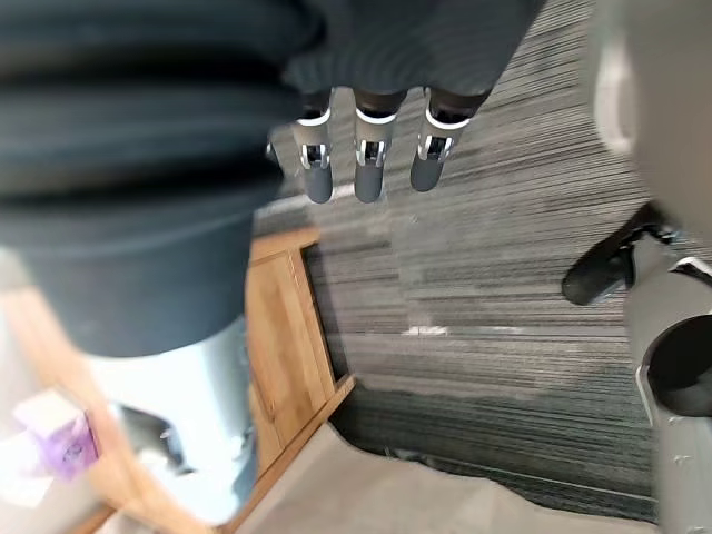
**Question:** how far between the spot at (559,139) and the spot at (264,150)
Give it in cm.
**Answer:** 61.7

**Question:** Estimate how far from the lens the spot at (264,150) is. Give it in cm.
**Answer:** 6.1

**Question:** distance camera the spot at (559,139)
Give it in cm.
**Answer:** 53.0

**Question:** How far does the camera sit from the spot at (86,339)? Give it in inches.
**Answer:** 3.2

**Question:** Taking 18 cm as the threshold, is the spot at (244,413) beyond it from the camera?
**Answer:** No.

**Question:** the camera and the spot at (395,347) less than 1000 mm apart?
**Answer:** Yes.

